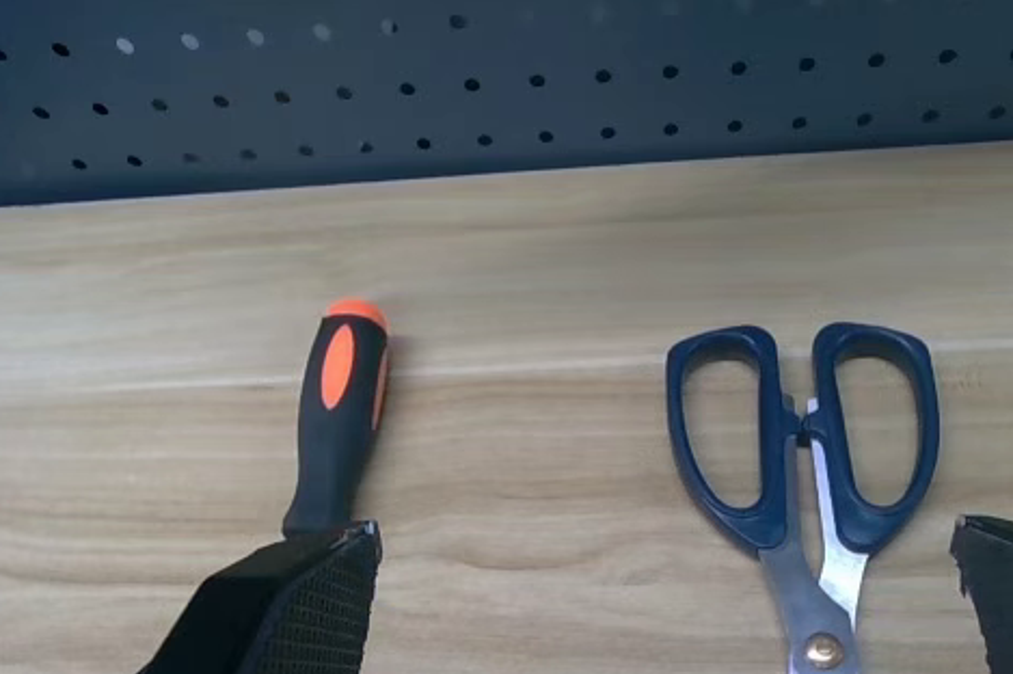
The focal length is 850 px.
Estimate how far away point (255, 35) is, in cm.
32.0
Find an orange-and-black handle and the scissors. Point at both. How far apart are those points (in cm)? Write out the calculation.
Orange-and-black handle: at (346, 372), depth ≈ 27.6 cm
Scissors: at (858, 528), depth ≈ 24.4 cm
Offset in the image plane ≈ 16.4 cm
Depth offset = 27.6 − 24.4 = 3.2 cm
Distance = √(offset in the image plane² + depth offset²) = √(16.4² + 3.2²) = 16.7 cm
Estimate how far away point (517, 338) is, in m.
0.311
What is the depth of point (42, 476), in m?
0.299
